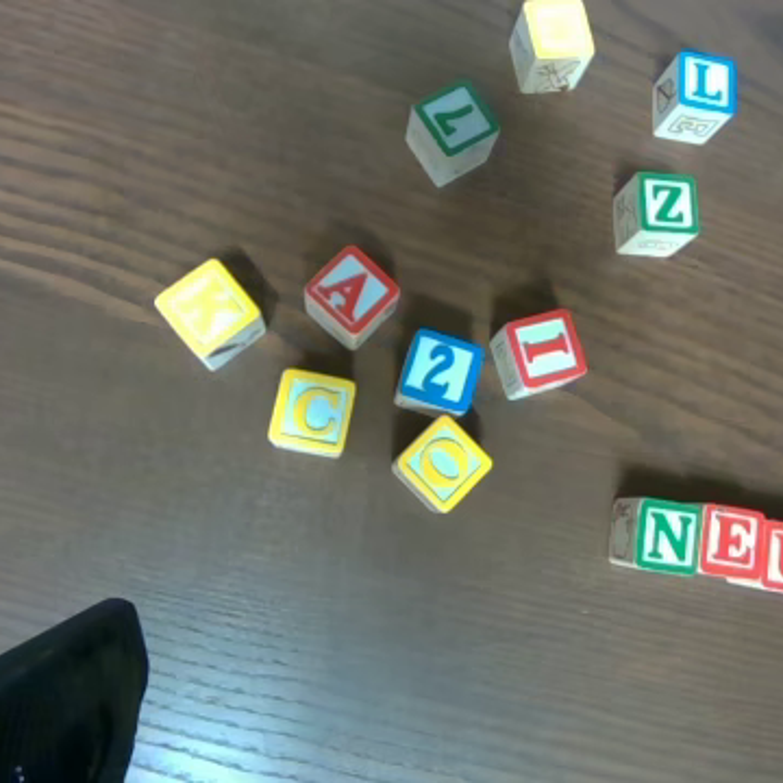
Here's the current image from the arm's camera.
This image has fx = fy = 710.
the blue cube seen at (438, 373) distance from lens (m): 0.294
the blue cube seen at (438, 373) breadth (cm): 3.2
